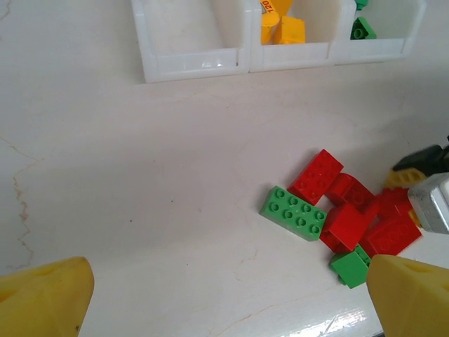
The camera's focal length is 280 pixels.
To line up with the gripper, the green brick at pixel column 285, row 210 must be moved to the left in this image.
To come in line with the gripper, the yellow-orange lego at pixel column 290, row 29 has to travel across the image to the left.
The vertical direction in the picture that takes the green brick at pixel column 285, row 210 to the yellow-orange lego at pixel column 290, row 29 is up.
